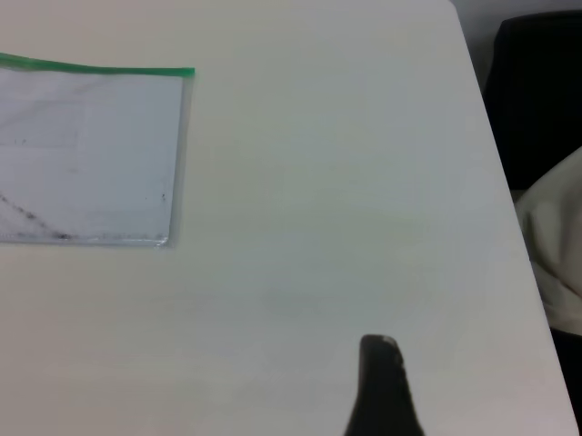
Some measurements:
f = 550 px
Between the surface at (315, 371) and the green zipper at (101, 68), how much farther out is the latter, in millimetres?
170 mm
Could you tell me how far apart the surface at (278, 301) and the surface at (376, 334) really are, in millimetres?
92 mm
What is the depth value of the surface at (376, 334), in millimetres?
493 mm
Please tell me whether the surface at (283, 138) or the surface at (38, 363) is farther from the camera.
the surface at (283, 138)
